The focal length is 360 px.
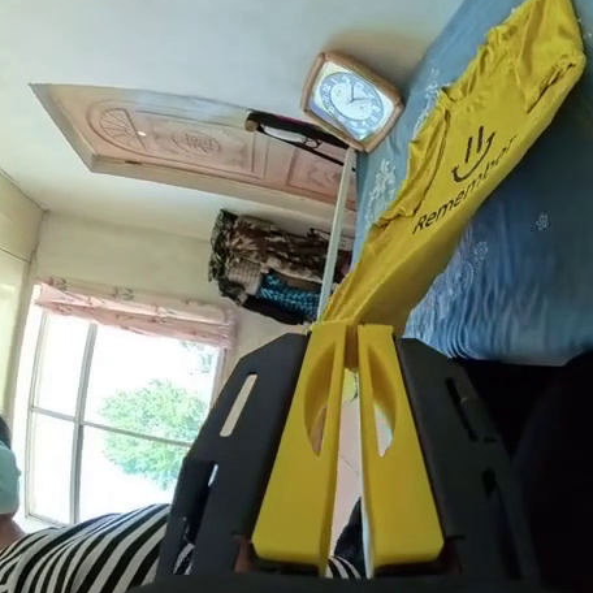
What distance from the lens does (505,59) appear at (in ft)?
2.10

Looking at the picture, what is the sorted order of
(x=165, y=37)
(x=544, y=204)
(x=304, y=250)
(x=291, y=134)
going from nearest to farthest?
(x=544, y=204), (x=165, y=37), (x=291, y=134), (x=304, y=250)

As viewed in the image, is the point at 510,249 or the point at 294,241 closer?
the point at 510,249

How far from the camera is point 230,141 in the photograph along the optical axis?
2.27 meters

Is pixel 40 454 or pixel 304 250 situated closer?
pixel 304 250

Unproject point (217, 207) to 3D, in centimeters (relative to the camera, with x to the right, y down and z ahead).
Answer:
(-71.0, -79.6, 319.9)

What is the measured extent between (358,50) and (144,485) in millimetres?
4607

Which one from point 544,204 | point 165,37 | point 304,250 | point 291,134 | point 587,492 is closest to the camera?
point 587,492

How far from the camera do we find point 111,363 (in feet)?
12.85

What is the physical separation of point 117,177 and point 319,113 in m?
2.06

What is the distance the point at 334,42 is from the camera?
125.7cm

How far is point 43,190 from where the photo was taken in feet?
10.65

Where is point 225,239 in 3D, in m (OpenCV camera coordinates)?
(-0.623, -0.497, 3.159)

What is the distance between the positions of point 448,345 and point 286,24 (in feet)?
4.32

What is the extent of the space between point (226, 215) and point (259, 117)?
144.1 cm

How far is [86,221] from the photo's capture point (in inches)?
150.99

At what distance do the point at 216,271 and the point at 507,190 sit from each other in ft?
9.22

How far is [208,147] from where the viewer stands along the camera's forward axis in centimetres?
239.0

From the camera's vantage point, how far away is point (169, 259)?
3933 millimetres

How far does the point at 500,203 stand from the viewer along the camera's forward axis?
615 mm

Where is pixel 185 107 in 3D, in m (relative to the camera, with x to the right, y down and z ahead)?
(-0.659, -1.088, 1.929)

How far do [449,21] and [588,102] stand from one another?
0.88 m

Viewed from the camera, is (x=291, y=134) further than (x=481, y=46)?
Yes
